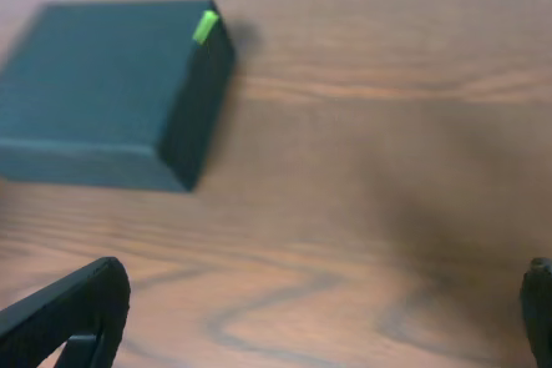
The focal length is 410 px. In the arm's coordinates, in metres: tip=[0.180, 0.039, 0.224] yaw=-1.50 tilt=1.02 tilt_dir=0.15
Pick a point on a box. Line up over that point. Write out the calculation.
Box: at (92, 114)
Spot straight below the gripper: below the image
Gap right in the image ≈ -0.220 m
Gap up in the image ≈ 0.186 m
Image right, in the arm's axes = (cos(yaw), sin(yaw)) = (cos(-1.50), sin(-1.50)) = (0.071, -0.997)
Image up, in the arm's axes = (-sin(yaw), cos(yaw)) = (0.997, 0.071)
Move = gap right × image right + gap up × image up = -0.220 × (0.071, -0.997) + 0.186 × (0.997, 0.071) = (0.170, 0.233) m
New position = tip + move = (0.180, 0.039) + (0.170, 0.233) = (0.350, 0.272) m
Distance to move = √(0.170² + 0.233²) = 0.288 m
Lined up before the move (within 0.02 m)? 0.288 ≥ 0.02, so no
